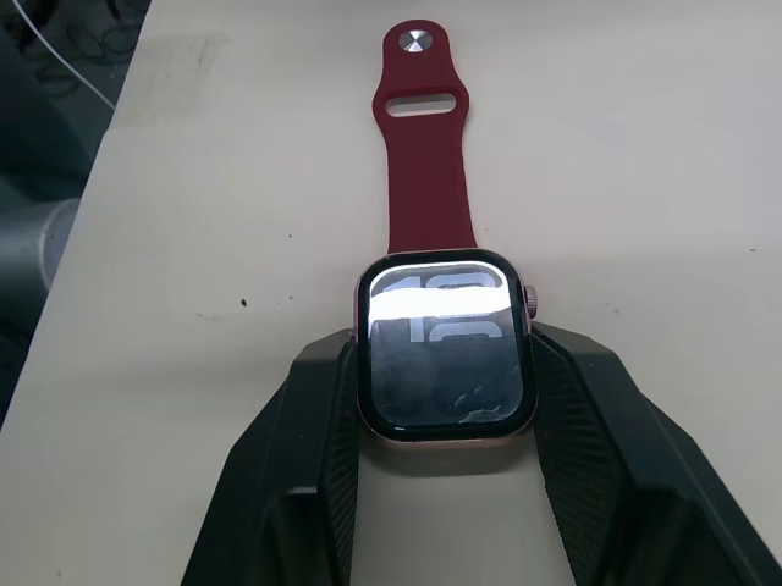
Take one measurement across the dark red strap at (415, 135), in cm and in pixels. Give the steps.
Physical span ≈ 2.2 cm
Opposite edges: (384, 137), (462, 133)
Span in pixels = √((462 - 384)² + (137 - 133)²) = 78 px
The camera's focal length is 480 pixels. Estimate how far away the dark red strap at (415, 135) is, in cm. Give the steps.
Depth = focal length · physical span / span in pixels = 480 · 2.2 / 78 = 13.5 cm
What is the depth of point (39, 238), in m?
0.23
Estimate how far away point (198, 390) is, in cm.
11.0
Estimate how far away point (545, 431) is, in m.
0.09
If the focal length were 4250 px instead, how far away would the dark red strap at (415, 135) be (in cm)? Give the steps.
Depth = focal length · physical span / span in pixels = 4250 · 2.2 / 78 = 119.9 cm
